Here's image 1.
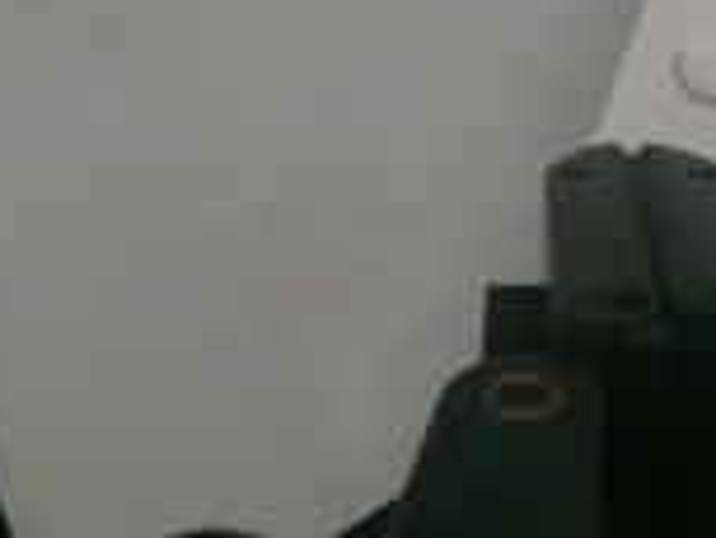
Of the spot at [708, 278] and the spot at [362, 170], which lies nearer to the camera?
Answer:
the spot at [708, 278]
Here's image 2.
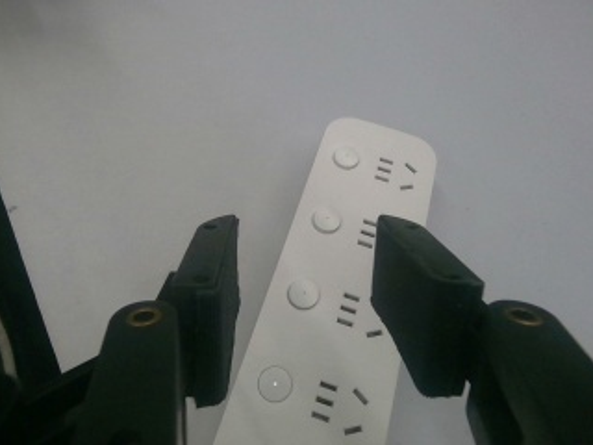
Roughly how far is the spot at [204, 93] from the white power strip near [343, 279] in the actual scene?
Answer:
about 170mm
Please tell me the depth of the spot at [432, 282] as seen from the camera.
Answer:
about 76mm
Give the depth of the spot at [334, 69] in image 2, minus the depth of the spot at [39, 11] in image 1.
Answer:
80mm
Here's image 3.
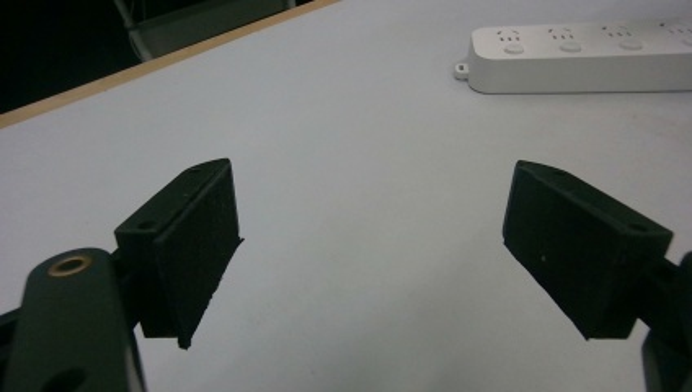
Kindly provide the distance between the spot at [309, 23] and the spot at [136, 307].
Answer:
about 511mm
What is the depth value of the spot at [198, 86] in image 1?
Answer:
about 221mm
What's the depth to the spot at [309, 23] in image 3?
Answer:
about 506mm
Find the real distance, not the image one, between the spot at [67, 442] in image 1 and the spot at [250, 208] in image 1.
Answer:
about 55mm
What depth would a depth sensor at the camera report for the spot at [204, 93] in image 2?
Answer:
about 283mm
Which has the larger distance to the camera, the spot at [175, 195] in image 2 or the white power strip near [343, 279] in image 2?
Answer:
the spot at [175, 195] in image 2
